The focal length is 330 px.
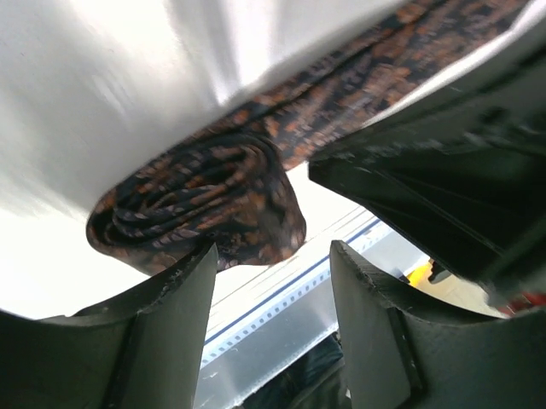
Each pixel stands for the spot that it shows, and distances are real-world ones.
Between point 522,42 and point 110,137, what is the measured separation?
0.454ft

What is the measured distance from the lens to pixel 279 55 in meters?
0.142

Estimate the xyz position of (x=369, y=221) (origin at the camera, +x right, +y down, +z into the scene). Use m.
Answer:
(0.109, 0.024, 0.375)

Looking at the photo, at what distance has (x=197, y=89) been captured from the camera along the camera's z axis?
0.435 ft

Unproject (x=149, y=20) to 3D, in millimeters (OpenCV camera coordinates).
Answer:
(-39, -57, 105)

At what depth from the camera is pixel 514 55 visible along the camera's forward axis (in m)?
0.095

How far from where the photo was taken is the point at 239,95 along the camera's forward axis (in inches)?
5.74

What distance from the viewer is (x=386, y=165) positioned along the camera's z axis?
125 mm

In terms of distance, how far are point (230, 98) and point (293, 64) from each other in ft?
0.107

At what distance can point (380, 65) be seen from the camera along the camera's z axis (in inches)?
6.95

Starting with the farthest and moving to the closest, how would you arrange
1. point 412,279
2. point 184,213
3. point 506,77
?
point 412,279 > point 184,213 > point 506,77

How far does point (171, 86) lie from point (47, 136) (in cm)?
4.6

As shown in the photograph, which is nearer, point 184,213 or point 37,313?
point 184,213

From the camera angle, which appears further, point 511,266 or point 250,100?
point 250,100

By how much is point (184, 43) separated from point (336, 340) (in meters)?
1.139

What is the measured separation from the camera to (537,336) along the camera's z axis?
0.036 m

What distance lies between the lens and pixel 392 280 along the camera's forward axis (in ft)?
0.313

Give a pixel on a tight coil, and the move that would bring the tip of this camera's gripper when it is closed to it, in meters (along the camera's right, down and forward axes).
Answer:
[200,204], offset (-0.029, -0.016, -0.005)
